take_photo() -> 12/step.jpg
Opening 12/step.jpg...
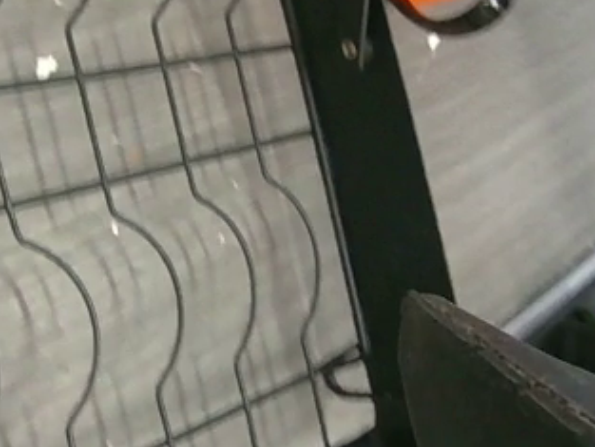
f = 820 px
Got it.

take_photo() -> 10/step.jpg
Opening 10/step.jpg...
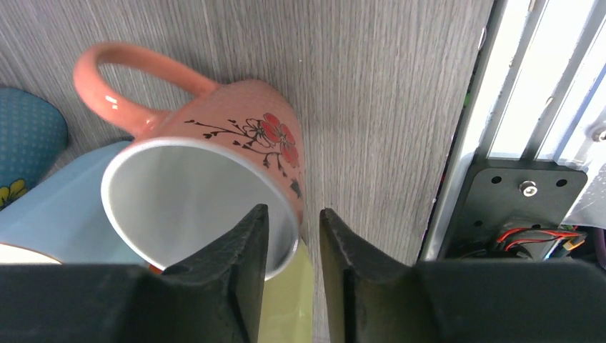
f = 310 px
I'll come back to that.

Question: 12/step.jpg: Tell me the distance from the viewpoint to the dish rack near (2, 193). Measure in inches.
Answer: 10.6

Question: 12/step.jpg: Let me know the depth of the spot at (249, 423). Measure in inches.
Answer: 12.4

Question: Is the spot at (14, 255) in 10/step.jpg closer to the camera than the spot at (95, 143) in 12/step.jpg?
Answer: yes

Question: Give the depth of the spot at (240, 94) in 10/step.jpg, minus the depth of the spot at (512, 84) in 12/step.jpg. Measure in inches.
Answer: -13.2

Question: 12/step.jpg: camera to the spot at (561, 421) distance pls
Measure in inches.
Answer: 3.7

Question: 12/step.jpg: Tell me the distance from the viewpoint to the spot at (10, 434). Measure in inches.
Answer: 10.3

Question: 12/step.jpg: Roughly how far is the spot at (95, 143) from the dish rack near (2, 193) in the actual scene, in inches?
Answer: 1.5

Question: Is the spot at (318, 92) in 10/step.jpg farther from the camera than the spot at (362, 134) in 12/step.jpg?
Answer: no

